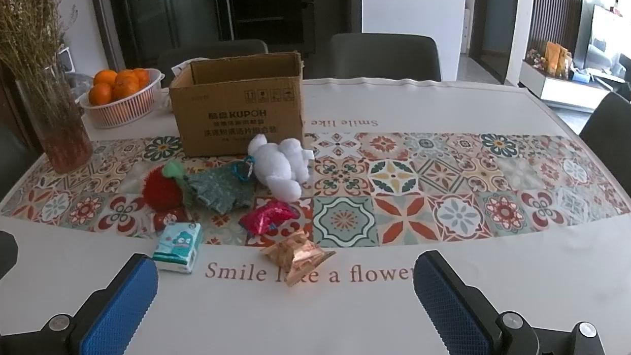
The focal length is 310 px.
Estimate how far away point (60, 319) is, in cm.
6.3
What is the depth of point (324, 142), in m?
0.612
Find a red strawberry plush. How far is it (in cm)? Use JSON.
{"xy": [160, 190], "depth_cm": 45.7}
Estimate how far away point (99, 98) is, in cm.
69.3
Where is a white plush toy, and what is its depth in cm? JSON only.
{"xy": [280, 164], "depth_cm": 47.8}
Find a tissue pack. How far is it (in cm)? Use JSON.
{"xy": [178, 247], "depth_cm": 38.9}
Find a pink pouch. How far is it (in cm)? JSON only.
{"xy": [267, 215], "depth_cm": 43.1}
